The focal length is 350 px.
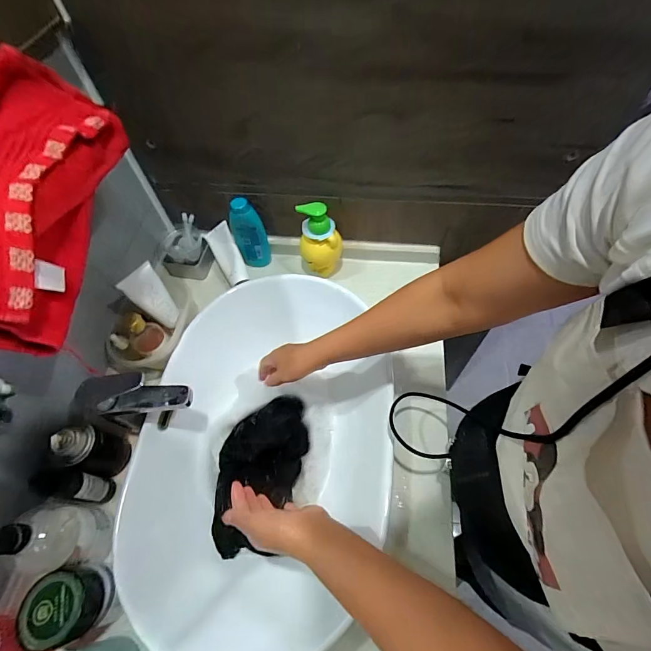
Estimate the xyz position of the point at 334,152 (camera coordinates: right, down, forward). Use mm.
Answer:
(15, -295, 601)

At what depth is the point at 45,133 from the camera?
0.37m

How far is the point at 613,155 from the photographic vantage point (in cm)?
22.7

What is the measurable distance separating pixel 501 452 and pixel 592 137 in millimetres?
475

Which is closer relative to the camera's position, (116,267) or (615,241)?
(615,241)

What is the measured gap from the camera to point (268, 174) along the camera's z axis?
0.64 meters

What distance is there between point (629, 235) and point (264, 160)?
555 mm

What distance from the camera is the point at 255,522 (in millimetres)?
383

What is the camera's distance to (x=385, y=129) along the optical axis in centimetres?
55.6

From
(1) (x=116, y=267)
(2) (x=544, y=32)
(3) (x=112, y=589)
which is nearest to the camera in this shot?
(2) (x=544, y=32)

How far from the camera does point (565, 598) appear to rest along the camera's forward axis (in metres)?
0.24

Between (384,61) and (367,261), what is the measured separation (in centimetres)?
37.4

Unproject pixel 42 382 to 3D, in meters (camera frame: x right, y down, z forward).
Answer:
(-0.407, 0.082, 0.507)

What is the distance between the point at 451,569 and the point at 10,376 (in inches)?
25.81

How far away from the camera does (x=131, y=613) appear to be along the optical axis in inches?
17.19

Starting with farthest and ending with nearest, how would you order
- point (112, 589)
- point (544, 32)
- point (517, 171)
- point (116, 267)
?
point (116, 267)
point (517, 171)
point (112, 589)
point (544, 32)

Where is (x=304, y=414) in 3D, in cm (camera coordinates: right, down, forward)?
(-4.0, 16.8, 66.9)

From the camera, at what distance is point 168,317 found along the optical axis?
642 mm

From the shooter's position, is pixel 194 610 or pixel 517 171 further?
pixel 517 171

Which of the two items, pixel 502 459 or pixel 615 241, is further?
pixel 502 459

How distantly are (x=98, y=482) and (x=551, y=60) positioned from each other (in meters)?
0.84

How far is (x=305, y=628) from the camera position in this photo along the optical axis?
441mm

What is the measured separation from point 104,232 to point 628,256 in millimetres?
711
